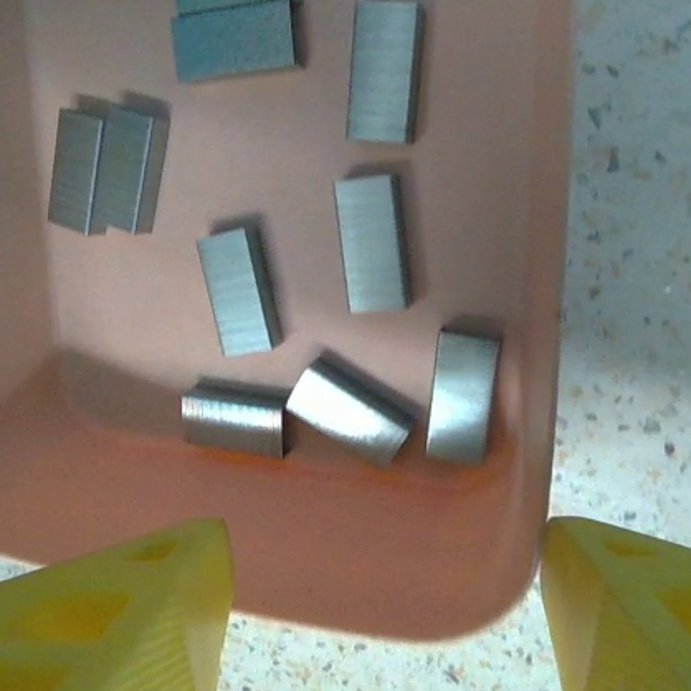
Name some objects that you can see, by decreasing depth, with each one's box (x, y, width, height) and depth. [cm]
- silver metal block: [182, 382, 106, 76]; 14.8 cm
- silver metal block: [48, 109, 56, 126]; 14.7 cm
- silver metal block: [94, 107, 75, 126]; 14.2 cm
- silver metal block: [286, 355, 129, 111]; 14.1 cm
- silver metal block: [198, 226, 83, 131]; 14.0 cm
- silver metal block: [427, 329, 74, 136]; 13.0 cm
- silver metal block: [334, 174, 76, 138]; 12.9 cm
- silver metal block: [347, 0, 76, 144]; 12.3 cm

